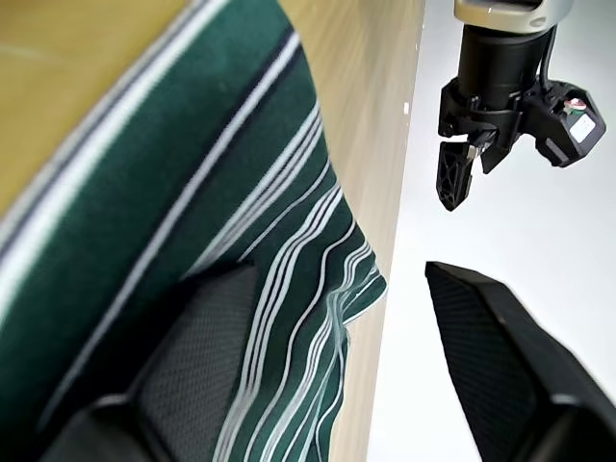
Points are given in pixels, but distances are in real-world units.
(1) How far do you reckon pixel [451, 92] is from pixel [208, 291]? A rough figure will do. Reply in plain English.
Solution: Going straight from pixel [451, 92] to pixel [208, 291] covers 268 millimeters.
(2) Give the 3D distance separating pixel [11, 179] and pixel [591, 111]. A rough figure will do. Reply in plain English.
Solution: The vector from pixel [11, 179] to pixel [591, 111] has a length of 328 millimeters.
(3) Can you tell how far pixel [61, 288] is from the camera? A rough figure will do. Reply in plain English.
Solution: The camera sees pixel [61, 288] at a depth of 62 millimeters.
